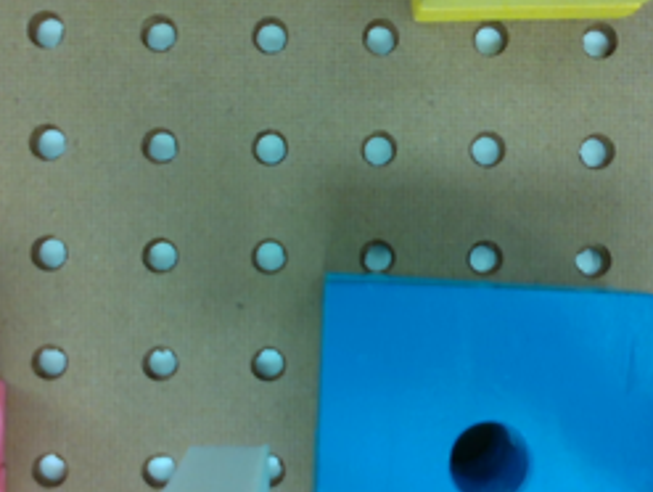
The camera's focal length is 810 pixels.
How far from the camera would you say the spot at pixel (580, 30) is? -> approx. 190 millimeters
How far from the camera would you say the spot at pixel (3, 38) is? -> approx. 184 millimeters
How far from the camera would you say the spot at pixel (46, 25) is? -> approx. 187 millimeters
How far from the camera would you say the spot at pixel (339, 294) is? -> approx. 157 millimeters
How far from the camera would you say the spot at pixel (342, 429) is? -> approx. 158 millimeters
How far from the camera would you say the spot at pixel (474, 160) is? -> approx. 191 millimeters
